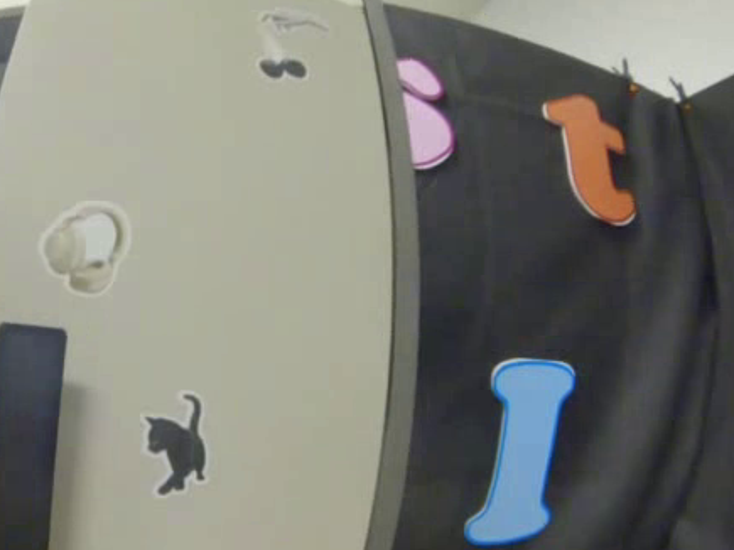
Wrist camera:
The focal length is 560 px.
**Question:** How far back from the lens is pixel 576,316 (cm)?
**Answer:** 84.0

**Question:** What is the depth value of pixel 199,66 (cm)?
**Answer:** 29.7

**Question:** Estimate how far pixel 226,22 lies from pixel 280,471 in the physical scene. (Unit: cm)
**Answer:** 32.0

